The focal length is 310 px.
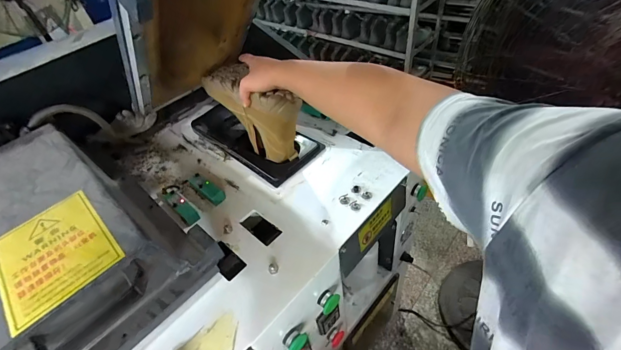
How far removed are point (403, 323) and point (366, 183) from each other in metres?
0.929

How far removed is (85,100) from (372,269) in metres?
0.907

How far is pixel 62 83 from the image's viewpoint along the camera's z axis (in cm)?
77.7

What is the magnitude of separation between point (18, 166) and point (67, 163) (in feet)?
0.309

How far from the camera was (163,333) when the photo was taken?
448mm

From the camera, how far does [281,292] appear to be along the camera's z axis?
1.551 ft

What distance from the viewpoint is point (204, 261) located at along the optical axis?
1.544ft

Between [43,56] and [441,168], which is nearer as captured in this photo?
[441,168]

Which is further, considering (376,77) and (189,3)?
(189,3)

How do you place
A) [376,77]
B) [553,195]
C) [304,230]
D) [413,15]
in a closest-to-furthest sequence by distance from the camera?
[553,195] → [376,77] → [304,230] → [413,15]

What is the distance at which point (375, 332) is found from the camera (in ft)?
4.116

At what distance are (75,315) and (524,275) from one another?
45.6 cm

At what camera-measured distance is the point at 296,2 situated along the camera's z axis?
7.579 ft

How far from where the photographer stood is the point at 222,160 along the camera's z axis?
703mm

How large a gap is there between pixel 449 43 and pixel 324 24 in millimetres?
887

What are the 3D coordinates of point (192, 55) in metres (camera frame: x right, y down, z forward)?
(-0.287, -0.292, 0.759)

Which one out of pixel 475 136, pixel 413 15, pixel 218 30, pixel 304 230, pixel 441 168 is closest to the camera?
pixel 475 136

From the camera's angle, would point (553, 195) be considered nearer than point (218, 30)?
Yes

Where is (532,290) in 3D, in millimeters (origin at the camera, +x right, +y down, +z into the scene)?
(156, 81, 220)

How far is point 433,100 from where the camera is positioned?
0.358m

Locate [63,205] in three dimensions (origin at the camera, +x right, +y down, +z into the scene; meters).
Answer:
(-0.363, 0.044, 0.454)

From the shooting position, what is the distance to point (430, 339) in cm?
122.1

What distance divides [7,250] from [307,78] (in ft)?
1.571
